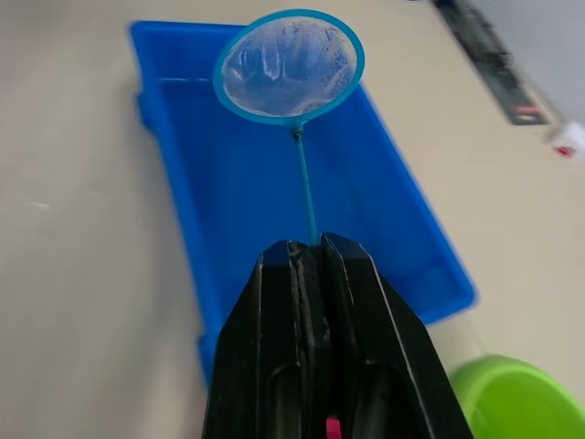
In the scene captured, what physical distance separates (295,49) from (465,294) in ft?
0.629

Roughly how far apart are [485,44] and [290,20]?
60.0 cm

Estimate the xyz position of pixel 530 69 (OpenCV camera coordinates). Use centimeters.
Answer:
(43.8, -27.0, 65.0)

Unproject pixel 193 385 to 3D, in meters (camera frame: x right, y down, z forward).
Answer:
(-0.065, 0.110, 0.232)

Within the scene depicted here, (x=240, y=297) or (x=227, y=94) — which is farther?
(x=227, y=94)

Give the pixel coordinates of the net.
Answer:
[290,67]

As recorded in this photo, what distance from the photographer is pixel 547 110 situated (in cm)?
58.8

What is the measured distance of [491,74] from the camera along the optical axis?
58.5 cm

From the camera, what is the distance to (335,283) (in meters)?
0.069

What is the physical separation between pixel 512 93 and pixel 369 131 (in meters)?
0.416

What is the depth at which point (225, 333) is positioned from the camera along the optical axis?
61mm

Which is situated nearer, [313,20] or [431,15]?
[313,20]

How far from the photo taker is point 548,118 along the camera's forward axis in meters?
0.575

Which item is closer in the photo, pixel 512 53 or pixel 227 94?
pixel 227 94

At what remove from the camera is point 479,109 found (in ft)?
1.713

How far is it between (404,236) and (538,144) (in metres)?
0.391

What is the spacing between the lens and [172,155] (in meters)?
0.237

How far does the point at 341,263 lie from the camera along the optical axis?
0.234ft
